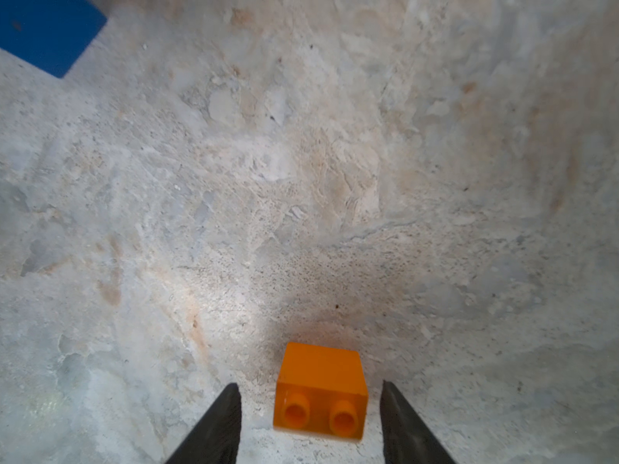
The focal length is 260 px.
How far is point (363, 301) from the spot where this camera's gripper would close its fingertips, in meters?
0.041

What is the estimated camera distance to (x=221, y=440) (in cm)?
7.0

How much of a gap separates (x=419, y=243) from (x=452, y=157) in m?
0.035

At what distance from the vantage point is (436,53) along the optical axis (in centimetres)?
10.5

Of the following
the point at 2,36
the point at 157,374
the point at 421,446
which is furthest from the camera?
the point at 157,374

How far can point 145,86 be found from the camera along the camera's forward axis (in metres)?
0.112

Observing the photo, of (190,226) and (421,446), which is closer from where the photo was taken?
(421,446)

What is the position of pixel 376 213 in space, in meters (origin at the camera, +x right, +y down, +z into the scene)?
(0.028, -0.007, 0.110)

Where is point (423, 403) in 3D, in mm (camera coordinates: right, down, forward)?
(51, 72, 113)

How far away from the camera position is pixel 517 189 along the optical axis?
0.349 feet

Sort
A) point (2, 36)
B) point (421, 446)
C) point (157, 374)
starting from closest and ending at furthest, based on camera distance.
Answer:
point (421, 446), point (2, 36), point (157, 374)

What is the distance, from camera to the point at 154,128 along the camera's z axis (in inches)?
4.44

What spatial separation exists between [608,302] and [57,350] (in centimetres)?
24.6

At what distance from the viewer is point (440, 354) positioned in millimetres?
112

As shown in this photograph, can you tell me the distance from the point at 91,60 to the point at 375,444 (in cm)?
20.0

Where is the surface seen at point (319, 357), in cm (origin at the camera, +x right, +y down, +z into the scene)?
(0.4, 4.8, 10.5)

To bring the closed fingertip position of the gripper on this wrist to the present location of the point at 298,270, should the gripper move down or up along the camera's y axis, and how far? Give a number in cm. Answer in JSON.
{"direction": "up", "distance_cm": 4.0}

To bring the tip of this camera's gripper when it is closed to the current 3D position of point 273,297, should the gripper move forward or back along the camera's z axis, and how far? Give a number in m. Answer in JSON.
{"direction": "forward", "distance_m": 0.022}

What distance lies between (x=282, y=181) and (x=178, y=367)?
93 millimetres

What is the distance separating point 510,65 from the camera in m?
0.104

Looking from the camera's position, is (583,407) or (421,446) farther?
(583,407)

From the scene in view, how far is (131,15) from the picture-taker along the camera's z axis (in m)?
0.110

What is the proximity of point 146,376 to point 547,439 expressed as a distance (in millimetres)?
184

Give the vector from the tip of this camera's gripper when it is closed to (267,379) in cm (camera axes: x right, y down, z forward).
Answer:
(-1.9, 0.8, 2.4)

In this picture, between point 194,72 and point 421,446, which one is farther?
point 194,72

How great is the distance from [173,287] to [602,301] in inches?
7.17

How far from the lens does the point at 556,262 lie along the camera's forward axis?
10.7 cm
